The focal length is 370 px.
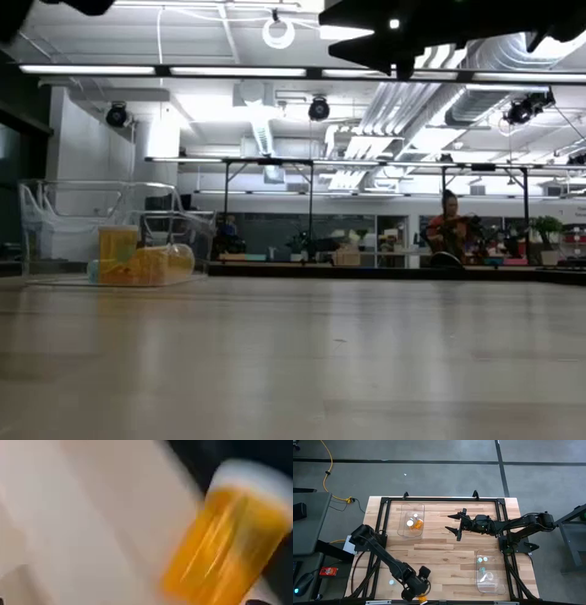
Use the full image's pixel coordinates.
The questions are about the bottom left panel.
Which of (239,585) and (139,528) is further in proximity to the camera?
(139,528)

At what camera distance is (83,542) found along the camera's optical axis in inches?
8.10

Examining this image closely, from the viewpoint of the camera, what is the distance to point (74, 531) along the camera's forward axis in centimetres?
20.6

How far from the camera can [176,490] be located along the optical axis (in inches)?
8.64

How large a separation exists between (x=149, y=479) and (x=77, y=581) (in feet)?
0.24

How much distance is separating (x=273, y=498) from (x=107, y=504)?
0.09 m

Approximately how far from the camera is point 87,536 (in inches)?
8.14

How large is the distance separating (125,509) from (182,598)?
0.197 feet

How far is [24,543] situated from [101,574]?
47 mm

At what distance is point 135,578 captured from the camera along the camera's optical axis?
20.7 cm

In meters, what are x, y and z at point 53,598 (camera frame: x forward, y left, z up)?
(0.198, 0.052, -0.043)

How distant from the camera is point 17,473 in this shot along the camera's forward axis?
0.21 m

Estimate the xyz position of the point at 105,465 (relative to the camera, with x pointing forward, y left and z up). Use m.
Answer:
(0.215, 0.024, 0.033)

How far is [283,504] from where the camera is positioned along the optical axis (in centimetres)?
18.7

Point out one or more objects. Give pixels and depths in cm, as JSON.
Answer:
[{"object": "bottle", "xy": [231, 542], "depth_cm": 18.9}]

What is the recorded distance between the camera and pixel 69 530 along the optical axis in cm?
20.6
